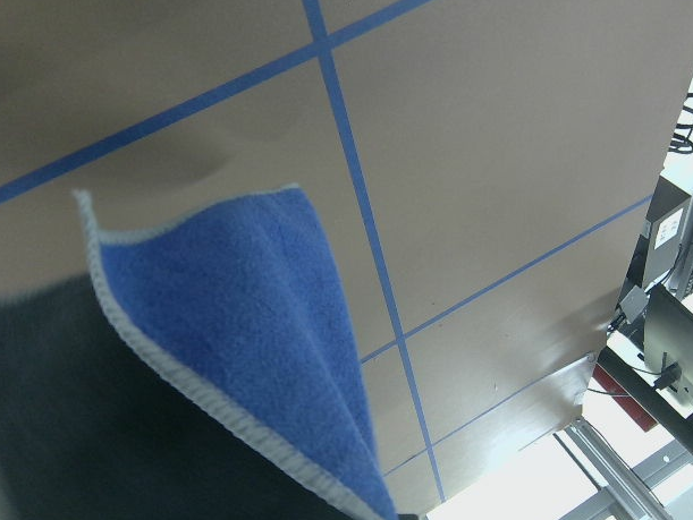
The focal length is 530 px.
the spot at pixel column 662, row 360 depth from viewpoint (cm) ... 102
closest between the spot at pixel column 669, row 97 and the spot at pixel column 523, row 118 ... spot at pixel column 523, row 118
the spot at pixel column 548, row 211/the spot at pixel column 141, row 158 farther from lens ... spot at pixel column 548, row 211
the spot at pixel column 574, row 364 vs the spot at pixel column 318, row 185 farther ... spot at pixel column 574, row 364
